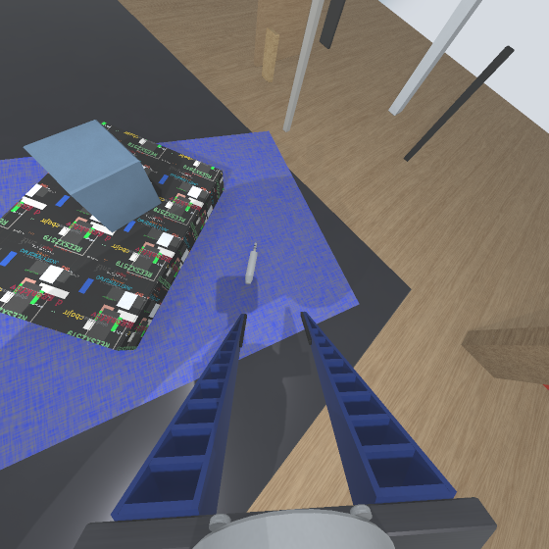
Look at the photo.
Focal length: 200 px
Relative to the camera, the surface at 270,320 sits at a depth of 23 centimeters.
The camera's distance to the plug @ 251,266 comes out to 24 centimeters.
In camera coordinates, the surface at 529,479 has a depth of 107 centimeters.
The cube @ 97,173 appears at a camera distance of 15 centimeters.
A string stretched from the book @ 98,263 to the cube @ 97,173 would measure 8 centimeters.
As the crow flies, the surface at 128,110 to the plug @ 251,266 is 31 centimeters.
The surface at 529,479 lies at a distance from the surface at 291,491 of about 134 centimeters.
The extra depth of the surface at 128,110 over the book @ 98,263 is 11 centimeters.
